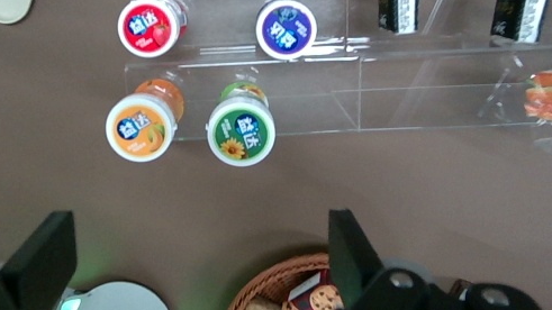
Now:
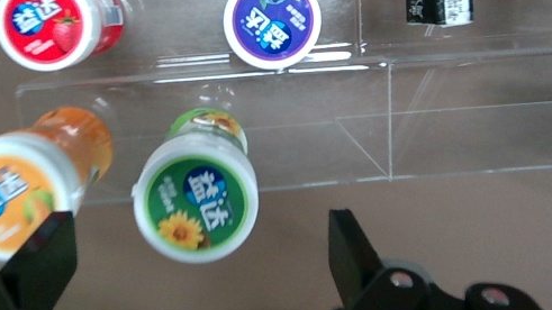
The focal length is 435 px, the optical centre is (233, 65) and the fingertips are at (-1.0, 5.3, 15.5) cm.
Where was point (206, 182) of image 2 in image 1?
[247, 122]
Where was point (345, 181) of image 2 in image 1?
[330, 131]
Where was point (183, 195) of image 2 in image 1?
[234, 129]
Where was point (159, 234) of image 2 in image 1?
[220, 150]
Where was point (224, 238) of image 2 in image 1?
[255, 153]
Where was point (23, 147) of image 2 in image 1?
[148, 101]
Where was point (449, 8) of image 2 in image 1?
[401, 22]
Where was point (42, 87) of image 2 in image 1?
[139, 65]
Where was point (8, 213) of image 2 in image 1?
[140, 136]
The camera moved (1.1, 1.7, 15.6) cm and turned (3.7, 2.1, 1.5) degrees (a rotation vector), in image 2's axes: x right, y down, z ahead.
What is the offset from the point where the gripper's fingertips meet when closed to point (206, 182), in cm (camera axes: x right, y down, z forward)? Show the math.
Same point in image 1: (247, 122)
Lens distortion: small
With the camera's turn undone = (247, 122) rotated by (-3.7, -2.1, -1.5) degrees = (233, 151)
Shift in y = 151 - 182 = -31 px
Pixels from centre = 151 - 65 = 86 px
Depth = (focal length * move down - pixels from centre * move ahead) / shift = (435 * 1.7 - 86 * 15.6) / (-31) = (739.5 - 1341.6) / (-31) = -602.1 / (-31) = 19.4 cm
Right of the camera = (x - centre x) * depth / focal length = (206 - 233) * 19.4 / 435 = -1.2 cm
Down from the camera = (y - centre y) * depth / focal length = (182 - 65) * 19.4 / 435 = 5.2 cm
From the fingertips = (right, down, depth) - fingertips = (-1.2, 5.2, 19.4) - (-1.0, 5.3, 15.5) = (-0.2, -0.1, 3.9) cm
Between the fingers? no
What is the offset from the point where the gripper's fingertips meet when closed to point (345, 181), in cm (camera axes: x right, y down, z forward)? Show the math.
Same point in image 1: (330, 131)
Lens distortion: small
With the camera's turn undone = (330, 131) rotated by (-3.7, -2.1, -1.5) degrees = (316, 157)
Shift in x = 316 - 345 = -29 px
Pixels from centre = 316 - 233 = 83 px
Depth = (focal length * move right - pixels from centre * move ahead) / shift = (435 * 1.1 - 83 * 15.6) / (-29) = (478.5 - 1294.8) / (-29) = -816.3 / (-29) = 28.1 cm
Right of the camera = (x - centre x) * depth / focal length = (345 - 233) * 28.1 / 435 = 7.2 cm
Down from the camera = (y - centre y) * depth / focal length = (181 - 65) * 28.1 / 435 = 7.5 cm
From the fingertips = (right, down, depth) - fingertips = (7.2, 7.5, 28.1) - (-1.0, 5.3, 15.5) = (8.2, 2.2, 12.6) cm
Between the fingers? no
